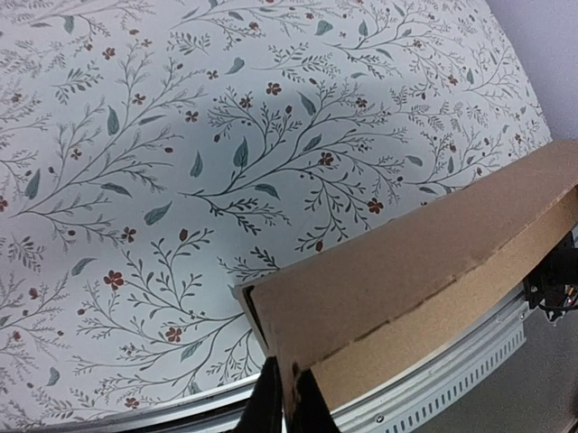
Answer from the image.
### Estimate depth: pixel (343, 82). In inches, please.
13.3

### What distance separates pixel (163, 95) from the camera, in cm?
29.0

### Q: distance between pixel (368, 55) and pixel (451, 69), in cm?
15.0

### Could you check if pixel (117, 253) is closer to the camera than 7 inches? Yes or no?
no

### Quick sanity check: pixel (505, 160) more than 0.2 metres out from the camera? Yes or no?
yes

